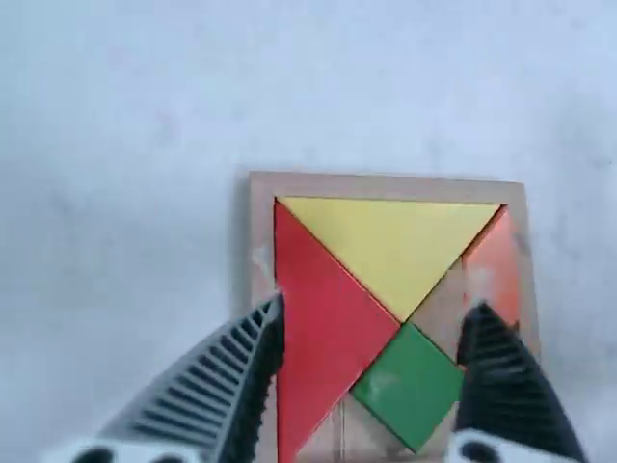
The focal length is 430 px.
Q1. Tell me the distance from the viewpoint to the wooden tray at (x=387, y=181). Report lengths in cm. Format: JSON
A1. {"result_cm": 17}

Q2. Would point (x=238, y=21) be more than 8 centimetres from the camera in this shot? Format: JSON
A2. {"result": true}

Q3. I'd like the distance from the camera to the red triangle at (x=323, y=317). Report lengths in cm. Format: JSON
A3. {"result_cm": 16}

Q4. Please compute the straight-line distance between the red triangle at (x=323, y=317) and the wooden tray at (x=387, y=181). Report lengths in cm. Format: JSON
A4. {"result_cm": 6}

Q5. Say how much deeper point (x=523, y=49) sits than point (x=31, y=229). Report lengths in cm. Format: JSON
A5. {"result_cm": 5}

